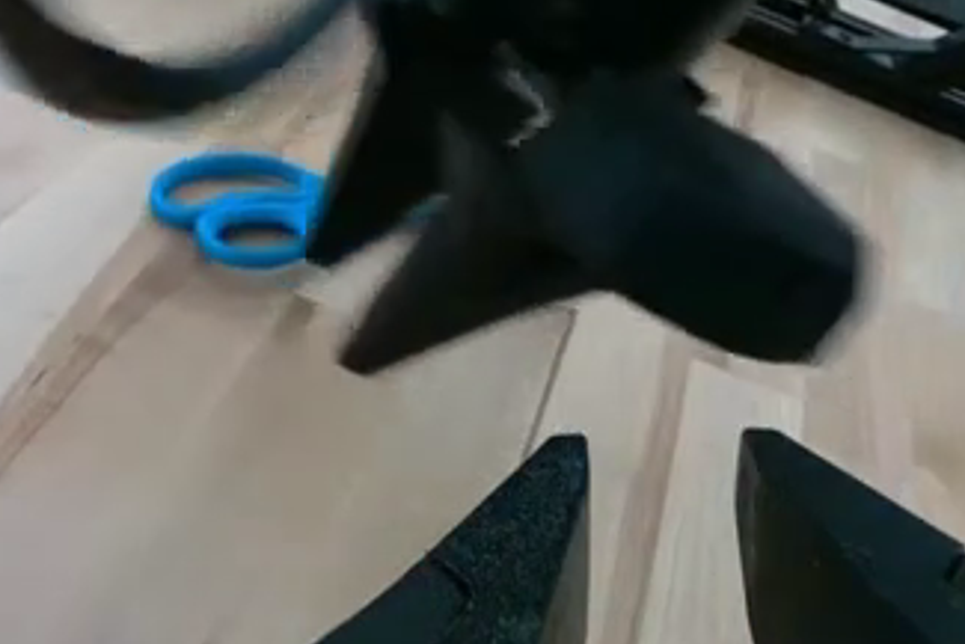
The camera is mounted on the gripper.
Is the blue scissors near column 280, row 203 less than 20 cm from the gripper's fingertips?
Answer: No.
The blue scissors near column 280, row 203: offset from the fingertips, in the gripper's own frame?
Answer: 11.2 cm left / 2.4 cm down / 22.3 cm forward.
